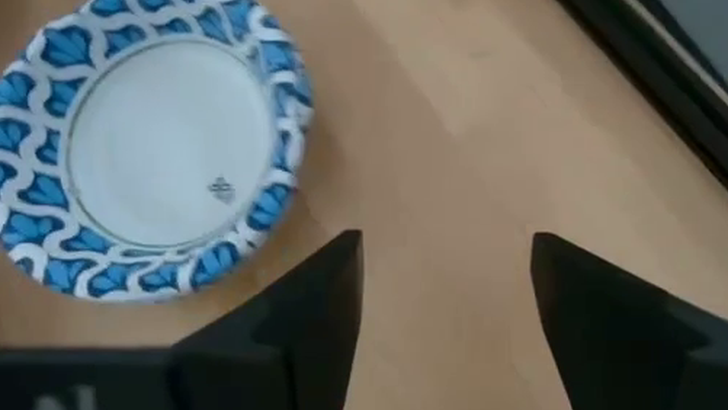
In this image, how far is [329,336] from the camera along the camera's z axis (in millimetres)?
86

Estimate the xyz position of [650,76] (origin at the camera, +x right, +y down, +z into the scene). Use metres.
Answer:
(0.159, -0.071, 0.243)

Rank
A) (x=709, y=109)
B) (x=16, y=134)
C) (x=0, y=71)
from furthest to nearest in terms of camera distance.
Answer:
1. (x=0, y=71)
2. (x=16, y=134)
3. (x=709, y=109)

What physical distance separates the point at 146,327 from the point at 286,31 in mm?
200

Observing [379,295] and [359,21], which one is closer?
[379,295]

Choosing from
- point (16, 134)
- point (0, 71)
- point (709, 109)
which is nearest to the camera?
point (709, 109)

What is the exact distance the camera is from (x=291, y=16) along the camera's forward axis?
0.30 metres

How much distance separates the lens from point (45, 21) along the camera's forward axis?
33.8 cm

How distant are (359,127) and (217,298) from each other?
0.13m

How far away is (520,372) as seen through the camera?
240 millimetres

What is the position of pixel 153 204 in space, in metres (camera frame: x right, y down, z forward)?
(-0.117, -0.001, 0.269)

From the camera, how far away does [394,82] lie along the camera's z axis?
282mm

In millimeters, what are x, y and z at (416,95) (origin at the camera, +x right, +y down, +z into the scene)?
(32, -66, 278)

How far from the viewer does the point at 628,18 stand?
0.803ft

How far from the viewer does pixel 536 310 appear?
244 mm

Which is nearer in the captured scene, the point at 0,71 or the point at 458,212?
the point at 458,212

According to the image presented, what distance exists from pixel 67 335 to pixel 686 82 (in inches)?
15.00

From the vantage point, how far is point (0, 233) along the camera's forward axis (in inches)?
9.78

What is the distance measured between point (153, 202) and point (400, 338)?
0.16 metres

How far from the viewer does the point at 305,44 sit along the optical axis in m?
0.30

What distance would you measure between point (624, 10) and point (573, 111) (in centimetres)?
6.2

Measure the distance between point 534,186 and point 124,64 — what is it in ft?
0.83

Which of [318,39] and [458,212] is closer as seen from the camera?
[458,212]
